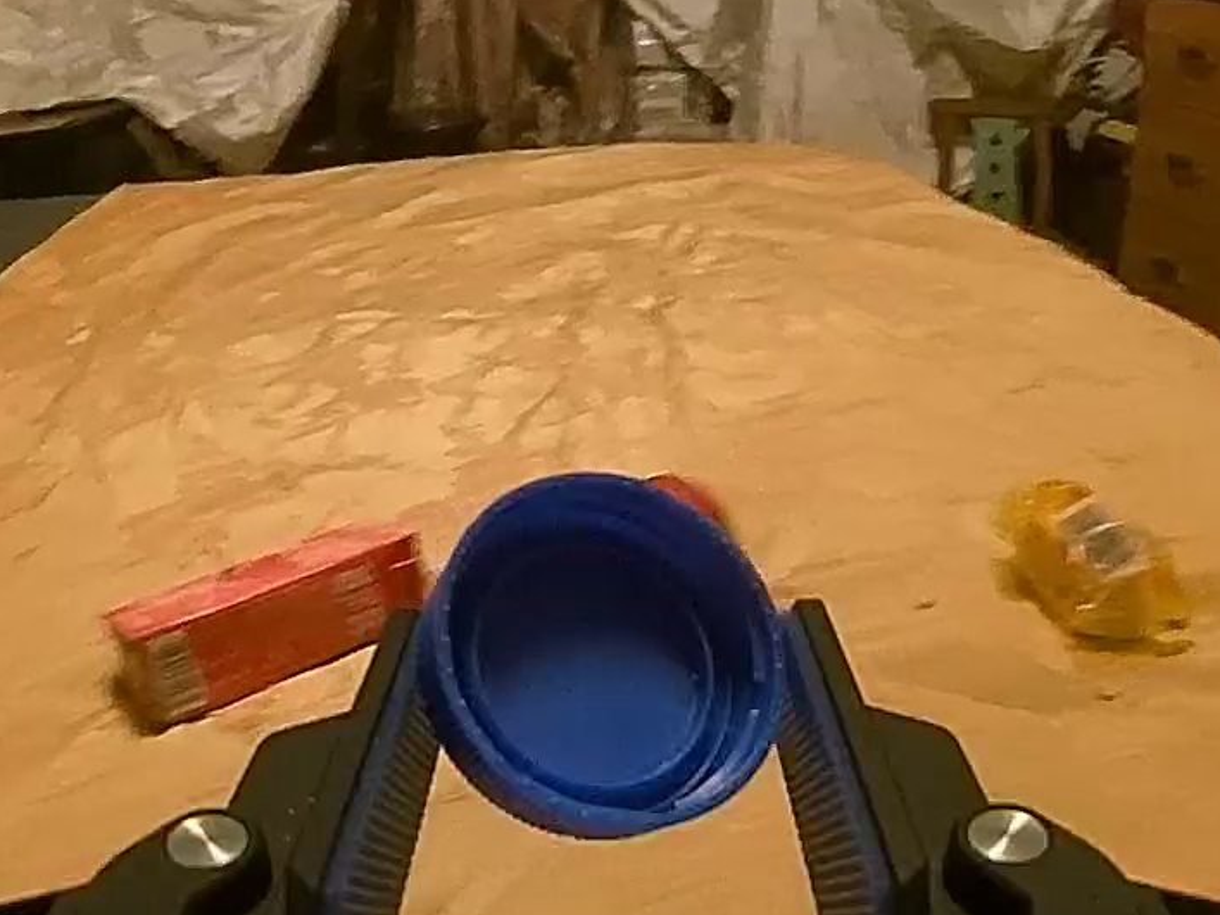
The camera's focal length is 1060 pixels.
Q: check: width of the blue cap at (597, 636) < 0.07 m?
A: yes
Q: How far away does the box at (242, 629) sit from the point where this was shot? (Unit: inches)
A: 14.9
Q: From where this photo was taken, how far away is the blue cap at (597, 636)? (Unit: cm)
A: 11.6
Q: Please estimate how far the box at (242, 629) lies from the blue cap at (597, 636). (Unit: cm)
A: 30.5
